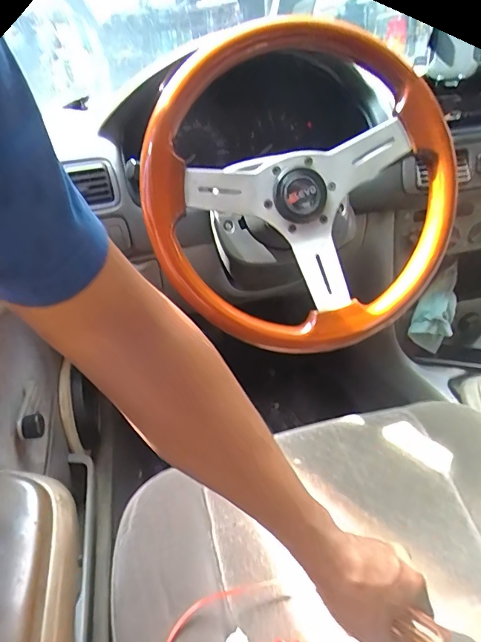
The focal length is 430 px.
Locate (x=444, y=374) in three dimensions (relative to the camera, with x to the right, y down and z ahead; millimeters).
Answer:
(369, 96, 772)

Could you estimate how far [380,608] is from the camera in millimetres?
340

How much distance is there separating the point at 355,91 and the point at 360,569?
602mm

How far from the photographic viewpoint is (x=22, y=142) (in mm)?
207

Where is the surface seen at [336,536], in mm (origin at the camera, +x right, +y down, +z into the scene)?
(77, 173, 344)

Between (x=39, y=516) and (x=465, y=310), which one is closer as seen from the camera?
(x=39, y=516)

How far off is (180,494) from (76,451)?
0.242 meters

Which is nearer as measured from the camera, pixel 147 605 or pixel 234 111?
pixel 147 605

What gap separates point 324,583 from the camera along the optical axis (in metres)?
0.338

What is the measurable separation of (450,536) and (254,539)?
23.1 centimetres

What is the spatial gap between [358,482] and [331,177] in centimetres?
37.6

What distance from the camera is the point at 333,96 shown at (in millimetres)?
625

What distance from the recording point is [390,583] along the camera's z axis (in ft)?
1.131

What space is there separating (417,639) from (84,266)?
38.3 cm

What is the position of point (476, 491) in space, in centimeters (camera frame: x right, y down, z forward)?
(28.5, 20.6, 51.8)

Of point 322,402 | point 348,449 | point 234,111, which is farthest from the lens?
point 322,402

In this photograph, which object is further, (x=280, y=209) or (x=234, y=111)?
(x=234, y=111)

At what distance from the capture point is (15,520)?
0.367 metres

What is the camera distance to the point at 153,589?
0.453 meters

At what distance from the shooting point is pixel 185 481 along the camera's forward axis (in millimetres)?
552

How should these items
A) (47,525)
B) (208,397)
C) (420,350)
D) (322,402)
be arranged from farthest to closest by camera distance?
1. (322,402)
2. (420,350)
3. (47,525)
4. (208,397)

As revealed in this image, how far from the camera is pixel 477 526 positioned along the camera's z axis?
507 millimetres

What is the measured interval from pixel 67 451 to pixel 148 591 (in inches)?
11.65
